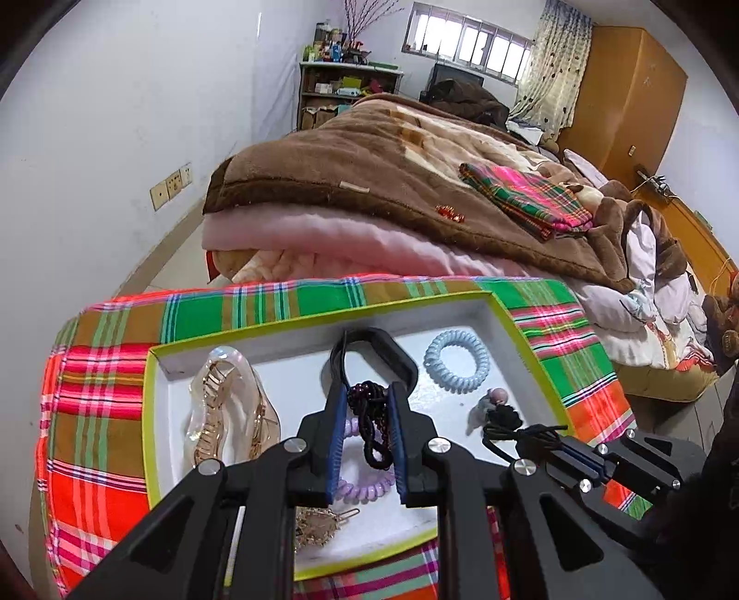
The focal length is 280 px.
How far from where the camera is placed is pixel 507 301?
0.280 meters

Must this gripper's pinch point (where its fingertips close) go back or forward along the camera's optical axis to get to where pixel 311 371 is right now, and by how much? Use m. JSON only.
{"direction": "forward", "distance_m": 0.069}

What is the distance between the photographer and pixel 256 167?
13.52 inches

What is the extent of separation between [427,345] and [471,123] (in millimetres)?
1637

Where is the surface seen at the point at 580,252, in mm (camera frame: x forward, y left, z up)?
(489, -483, 147)

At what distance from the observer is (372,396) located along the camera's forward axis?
0.129 metres

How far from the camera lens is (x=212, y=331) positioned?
204mm

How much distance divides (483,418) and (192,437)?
0.644 feet

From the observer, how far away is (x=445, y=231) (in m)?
0.383

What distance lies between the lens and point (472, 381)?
0.667 ft

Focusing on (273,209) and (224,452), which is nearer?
(224,452)

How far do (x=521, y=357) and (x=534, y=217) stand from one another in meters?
0.426

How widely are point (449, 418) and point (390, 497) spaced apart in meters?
0.071

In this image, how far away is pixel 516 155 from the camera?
1058mm

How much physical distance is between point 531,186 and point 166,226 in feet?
4.190

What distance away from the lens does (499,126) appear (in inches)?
65.41

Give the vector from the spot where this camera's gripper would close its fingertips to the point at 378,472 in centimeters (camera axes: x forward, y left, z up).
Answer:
(2.8, -0.9, -6.2)

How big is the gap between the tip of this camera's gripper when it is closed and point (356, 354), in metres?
0.083

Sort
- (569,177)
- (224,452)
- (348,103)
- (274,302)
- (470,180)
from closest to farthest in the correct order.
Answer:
(224,452)
(274,302)
(470,180)
(569,177)
(348,103)

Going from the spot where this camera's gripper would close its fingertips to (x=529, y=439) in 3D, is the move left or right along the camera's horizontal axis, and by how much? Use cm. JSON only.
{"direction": "right", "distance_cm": 8.8}

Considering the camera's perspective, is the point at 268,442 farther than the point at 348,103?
No

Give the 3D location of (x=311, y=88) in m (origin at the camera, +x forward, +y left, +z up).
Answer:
(1.586, 0.405, 1.717)

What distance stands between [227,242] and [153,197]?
73.2 cm

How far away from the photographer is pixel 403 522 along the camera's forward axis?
14.1cm

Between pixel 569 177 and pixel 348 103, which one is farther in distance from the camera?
pixel 348 103

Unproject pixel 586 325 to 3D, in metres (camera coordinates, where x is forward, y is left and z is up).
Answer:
(0.285, -0.285, -0.010)

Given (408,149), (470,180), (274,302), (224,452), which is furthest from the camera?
(470,180)
